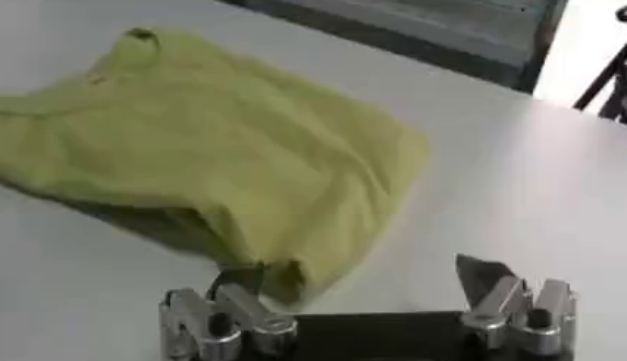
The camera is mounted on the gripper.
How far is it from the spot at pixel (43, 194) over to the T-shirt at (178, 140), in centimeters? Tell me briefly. Around 7.7 centimetres.
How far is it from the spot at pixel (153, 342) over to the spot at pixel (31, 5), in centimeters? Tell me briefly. Around 48.4 centimetres.
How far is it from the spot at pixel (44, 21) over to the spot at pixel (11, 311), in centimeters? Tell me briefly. Around 39.3 centimetres.
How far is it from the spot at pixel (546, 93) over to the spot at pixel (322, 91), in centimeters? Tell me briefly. Around 117.5 centimetres.
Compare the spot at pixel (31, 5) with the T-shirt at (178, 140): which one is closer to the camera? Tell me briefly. The T-shirt at (178, 140) is closest.
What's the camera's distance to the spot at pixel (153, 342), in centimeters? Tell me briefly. About 20.9 centimetres.
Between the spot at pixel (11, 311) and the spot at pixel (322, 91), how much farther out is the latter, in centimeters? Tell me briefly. That's about 14.7 centimetres.
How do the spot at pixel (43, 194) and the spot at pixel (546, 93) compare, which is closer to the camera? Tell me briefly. It looks like the spot at pixel (43, 194) is nearer.
